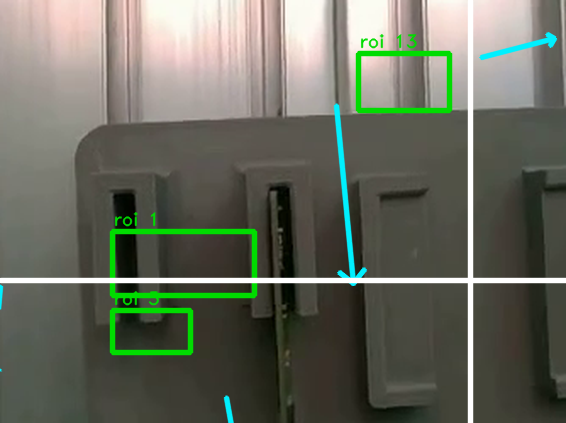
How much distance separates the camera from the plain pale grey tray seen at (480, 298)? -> 18.2 centimetres
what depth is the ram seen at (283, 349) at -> 16.2 centimetres
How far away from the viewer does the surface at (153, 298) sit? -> 15.6 centimetres
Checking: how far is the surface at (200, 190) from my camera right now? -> 17.7 centimetres
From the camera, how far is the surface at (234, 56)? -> 18.5 centimetres
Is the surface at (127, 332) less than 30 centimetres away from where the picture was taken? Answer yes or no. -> yes
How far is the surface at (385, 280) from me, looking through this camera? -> 17.2 centimetres
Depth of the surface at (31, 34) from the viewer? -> 18.1 centimetres
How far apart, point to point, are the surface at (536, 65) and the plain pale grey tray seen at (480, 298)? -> 6.8 centimetres
